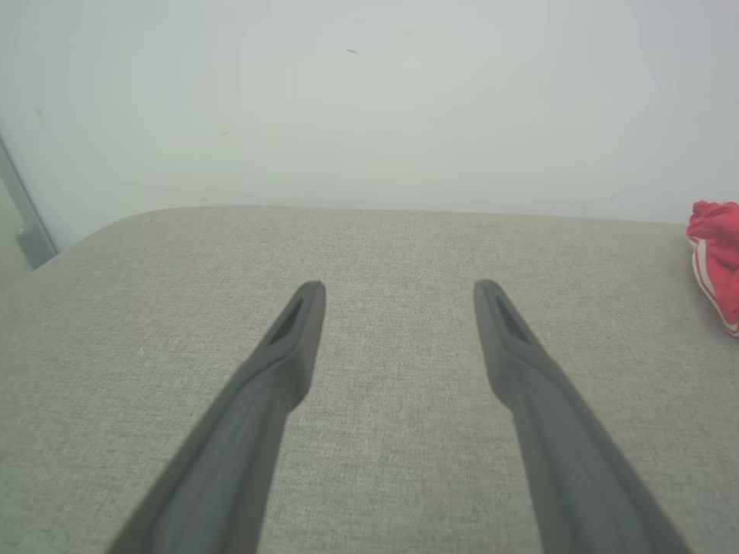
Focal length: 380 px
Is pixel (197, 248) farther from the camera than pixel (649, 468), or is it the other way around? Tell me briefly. Farther: pixel (197, 248)
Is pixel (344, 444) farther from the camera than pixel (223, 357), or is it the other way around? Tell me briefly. Farther: pixel (223, 357)
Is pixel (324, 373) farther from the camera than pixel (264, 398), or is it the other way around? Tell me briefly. Farther: pixel (324, 373)
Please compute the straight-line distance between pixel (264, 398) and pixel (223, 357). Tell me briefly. Just about 20.2 centimetres.
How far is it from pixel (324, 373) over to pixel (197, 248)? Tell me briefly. Estimated: 22.0 centimetres.
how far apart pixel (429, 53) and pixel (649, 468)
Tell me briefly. Roughly 52.0 centimetres in a straight line.
